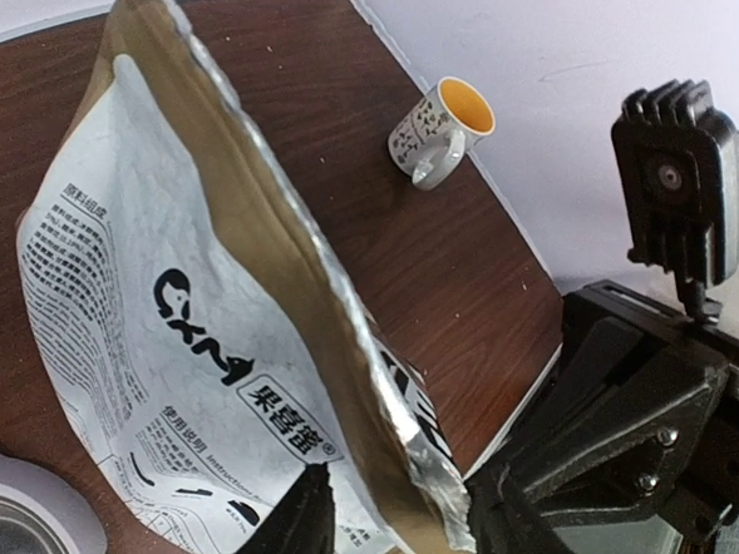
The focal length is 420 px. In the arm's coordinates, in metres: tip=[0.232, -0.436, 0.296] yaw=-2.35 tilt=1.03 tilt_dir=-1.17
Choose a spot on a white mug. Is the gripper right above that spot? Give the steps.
White mug: pixel (453, 118)
Where the gripper would land: (405, 484)
Error right in the image ≈ 0.155 m
Error up in the image ≈ 0.355 m
Image right, in the arm's axes = (cos(yaw), sin(yaw)) = (cos(-2.35), sin(-2.35)) = (-0.703, -0.711)
Image up, in the arm's axes = (-sin(yaw), cos(yaw)) = (0.711, -0.703)
Move = error right × image right + error up × image up = 0.155 × (-0.703, -0.711) + 0.355 × (0.711, -0.703) = (0.143, -0.360) m
New position = tip + move = (0.232, -0.436) + (0.143, -0.360) = (0.375, -0.796) m
Length of the move = √(0.143² + (-0.360)²) = 0.387 m
Lined up (within 0.02 m)? 0.387 ≥ 0.02, so no
